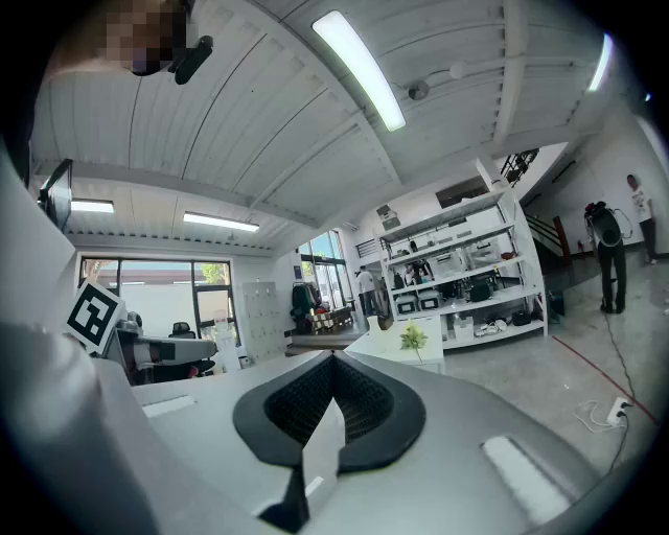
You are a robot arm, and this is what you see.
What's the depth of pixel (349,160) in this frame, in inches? 73.9 inches
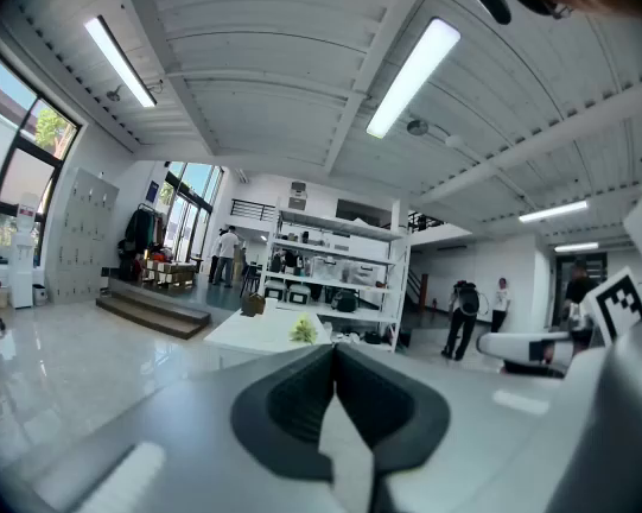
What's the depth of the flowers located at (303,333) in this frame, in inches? 33.6 inches
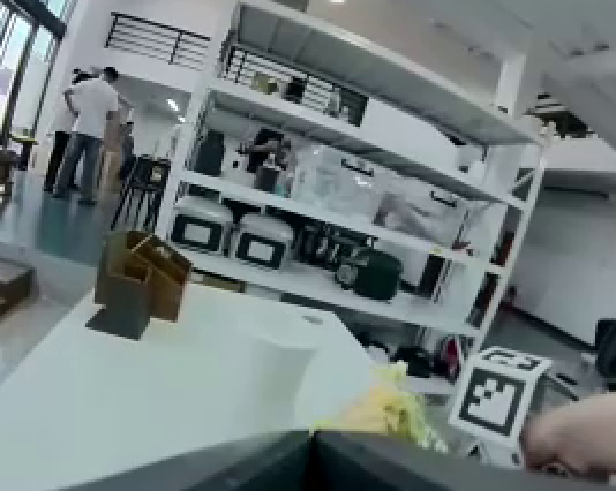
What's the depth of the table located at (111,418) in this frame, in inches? 12.9 inches
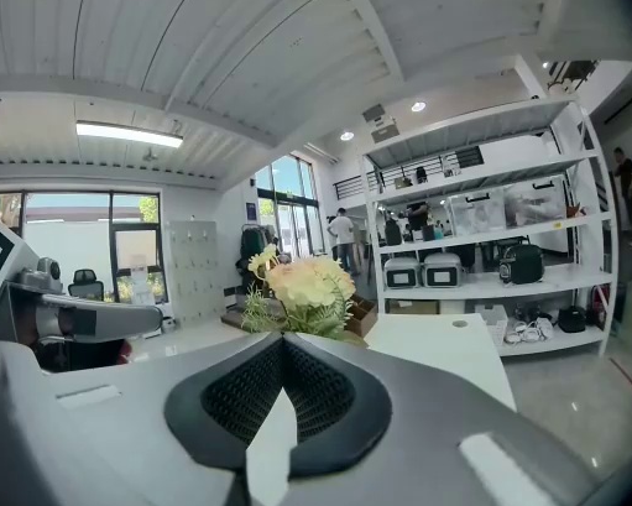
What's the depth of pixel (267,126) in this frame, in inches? 85.3 inches
